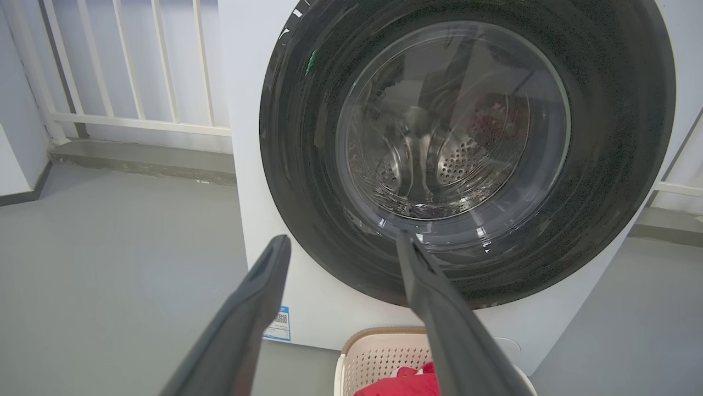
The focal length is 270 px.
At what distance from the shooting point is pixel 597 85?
26.3cm

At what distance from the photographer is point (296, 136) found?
0.330m

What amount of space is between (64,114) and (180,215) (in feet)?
2.590

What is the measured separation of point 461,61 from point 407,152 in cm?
12.6

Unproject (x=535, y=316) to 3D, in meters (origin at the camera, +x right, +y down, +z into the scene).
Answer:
(0.301, 0.203, 0.426)

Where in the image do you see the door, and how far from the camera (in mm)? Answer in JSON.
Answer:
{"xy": [296, 138], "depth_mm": 331}

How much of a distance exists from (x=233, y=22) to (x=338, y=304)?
43.4 centimetres

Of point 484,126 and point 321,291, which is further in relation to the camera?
point 321,291

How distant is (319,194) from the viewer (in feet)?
1.198

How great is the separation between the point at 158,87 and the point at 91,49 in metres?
0.280

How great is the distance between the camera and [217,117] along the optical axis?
1.110 m

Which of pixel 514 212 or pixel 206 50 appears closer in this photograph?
pixel 514 212

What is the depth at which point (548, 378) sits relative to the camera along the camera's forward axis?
51.1 centimetres

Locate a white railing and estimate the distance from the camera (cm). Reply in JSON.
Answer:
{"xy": [141, 119], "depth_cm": 109.8}

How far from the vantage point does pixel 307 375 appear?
486 millimetres

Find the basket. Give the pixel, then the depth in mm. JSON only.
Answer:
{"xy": [379, 352], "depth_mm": 449}

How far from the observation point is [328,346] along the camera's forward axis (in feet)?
1.690

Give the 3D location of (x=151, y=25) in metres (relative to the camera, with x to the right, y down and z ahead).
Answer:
(-0.736, -0.618, 0.959)

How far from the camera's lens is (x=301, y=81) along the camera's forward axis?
297mm
